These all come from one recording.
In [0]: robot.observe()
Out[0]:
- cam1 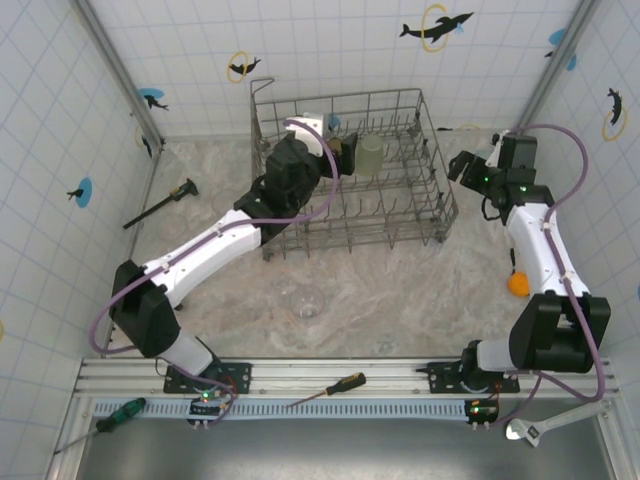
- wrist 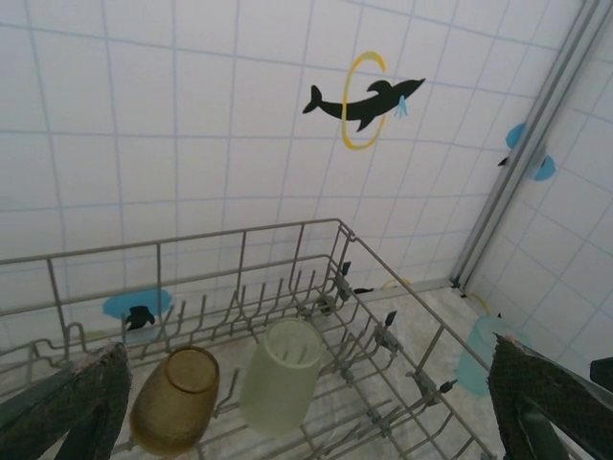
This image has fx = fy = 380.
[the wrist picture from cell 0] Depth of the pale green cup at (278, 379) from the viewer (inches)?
13
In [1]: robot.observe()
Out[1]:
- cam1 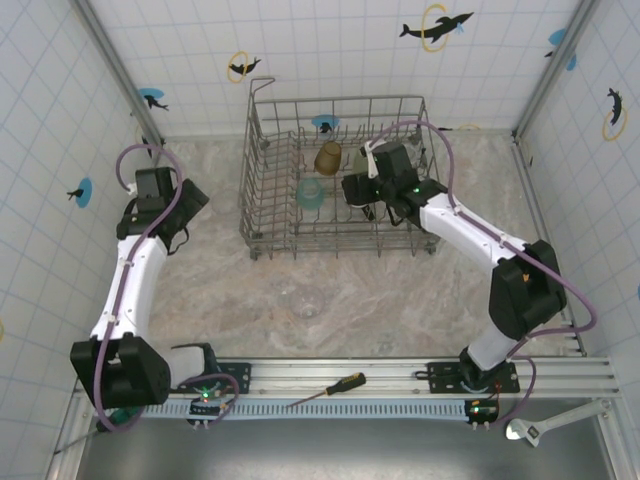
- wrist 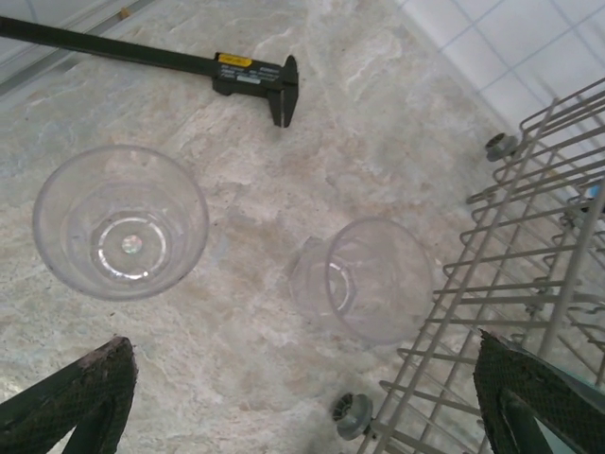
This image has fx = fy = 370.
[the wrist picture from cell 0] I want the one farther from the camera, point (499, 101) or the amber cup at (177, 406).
point (499, 101)
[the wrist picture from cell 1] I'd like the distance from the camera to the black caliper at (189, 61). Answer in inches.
12
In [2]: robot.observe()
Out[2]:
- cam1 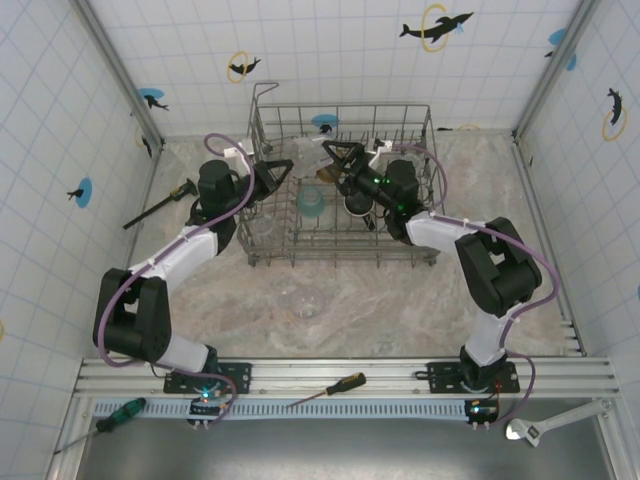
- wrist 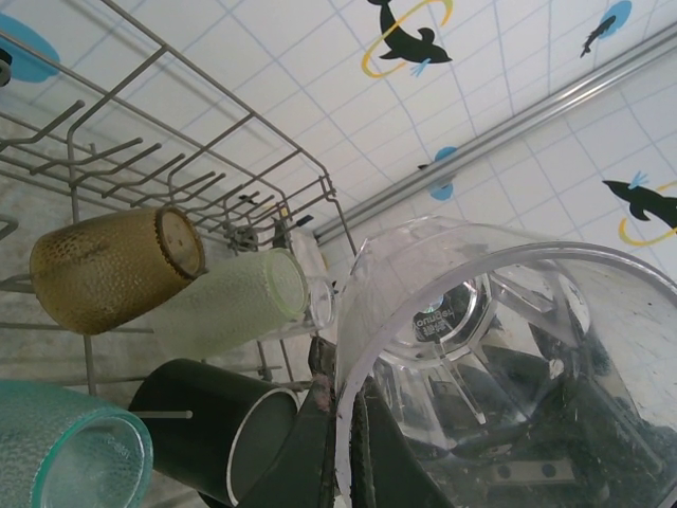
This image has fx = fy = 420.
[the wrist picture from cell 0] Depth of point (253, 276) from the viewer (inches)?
23
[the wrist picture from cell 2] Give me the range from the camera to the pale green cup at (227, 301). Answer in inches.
13
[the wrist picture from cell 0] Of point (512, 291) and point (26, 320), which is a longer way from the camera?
point (512, 291)
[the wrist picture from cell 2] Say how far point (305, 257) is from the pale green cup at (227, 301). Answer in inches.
18
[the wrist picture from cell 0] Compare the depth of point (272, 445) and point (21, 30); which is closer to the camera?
point (21, 30)
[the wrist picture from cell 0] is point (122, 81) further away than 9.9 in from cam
Yes
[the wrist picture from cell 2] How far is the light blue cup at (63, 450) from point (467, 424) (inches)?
6
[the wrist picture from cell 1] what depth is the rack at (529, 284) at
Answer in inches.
15
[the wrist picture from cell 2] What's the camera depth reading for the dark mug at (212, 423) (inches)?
10
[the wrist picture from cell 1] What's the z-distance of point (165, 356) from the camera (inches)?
10
